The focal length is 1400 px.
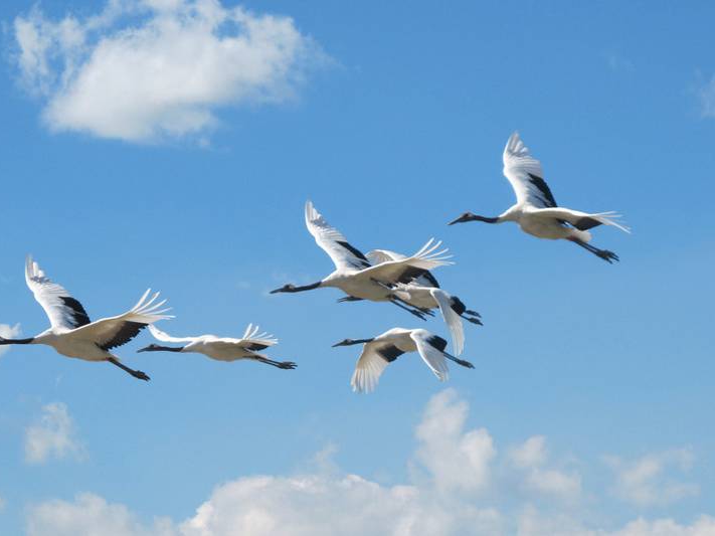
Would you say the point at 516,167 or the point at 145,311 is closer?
the point at 145,311

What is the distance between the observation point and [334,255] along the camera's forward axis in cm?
3253

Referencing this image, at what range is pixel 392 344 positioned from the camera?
31.7 m

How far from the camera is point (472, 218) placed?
109 feet

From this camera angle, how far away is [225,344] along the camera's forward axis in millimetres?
29182

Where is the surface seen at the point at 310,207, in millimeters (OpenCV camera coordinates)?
(-1169, -1492, 34705)

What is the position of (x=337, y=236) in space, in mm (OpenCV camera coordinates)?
(-482, -747, 33622)

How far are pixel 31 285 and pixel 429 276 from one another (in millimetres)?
9107

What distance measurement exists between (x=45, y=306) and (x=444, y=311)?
27.8ft

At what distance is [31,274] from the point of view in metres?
31.1

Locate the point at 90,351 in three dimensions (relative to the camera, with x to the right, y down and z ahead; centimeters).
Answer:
(-531, 166, 2782)

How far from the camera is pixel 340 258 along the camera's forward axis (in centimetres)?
3237

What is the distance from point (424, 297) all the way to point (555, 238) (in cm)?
320

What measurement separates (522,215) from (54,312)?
10.4m

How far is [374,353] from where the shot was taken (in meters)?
32.1

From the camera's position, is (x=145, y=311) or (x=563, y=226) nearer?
(x=145, y=311)

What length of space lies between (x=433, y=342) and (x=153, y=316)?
6761 mm

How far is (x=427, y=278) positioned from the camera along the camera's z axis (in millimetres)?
32903

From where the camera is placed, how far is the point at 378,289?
30.4 metres

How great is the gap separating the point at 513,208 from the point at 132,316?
1010 centimetres
